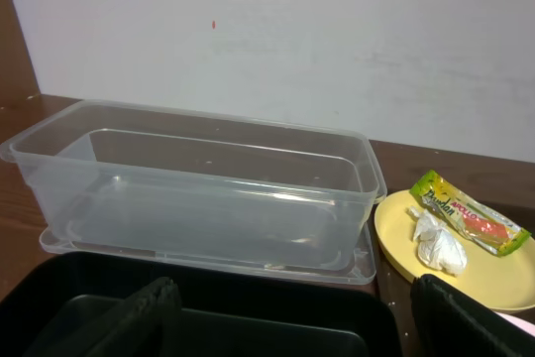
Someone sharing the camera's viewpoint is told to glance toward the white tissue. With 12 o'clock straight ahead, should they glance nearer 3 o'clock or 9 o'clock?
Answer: 3 o'clock
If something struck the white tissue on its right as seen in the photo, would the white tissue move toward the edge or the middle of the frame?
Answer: the middle
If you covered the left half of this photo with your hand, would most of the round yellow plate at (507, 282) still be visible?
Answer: yes
